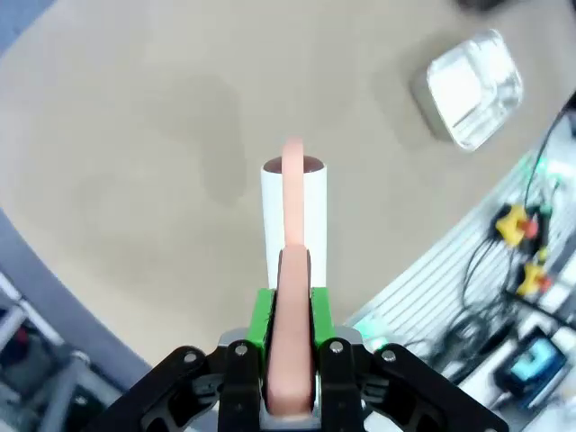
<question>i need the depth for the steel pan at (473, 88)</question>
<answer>I'd estimate 43 centimetres.</answer>
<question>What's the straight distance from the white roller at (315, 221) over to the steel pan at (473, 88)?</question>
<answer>About 41 centimetres, straight-line.</answer>
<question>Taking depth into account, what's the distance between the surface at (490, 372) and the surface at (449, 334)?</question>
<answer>I get 27 centimetres.</answer>
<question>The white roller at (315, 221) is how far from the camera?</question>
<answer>It's roughly 21 centimetres from the lens.</answer>
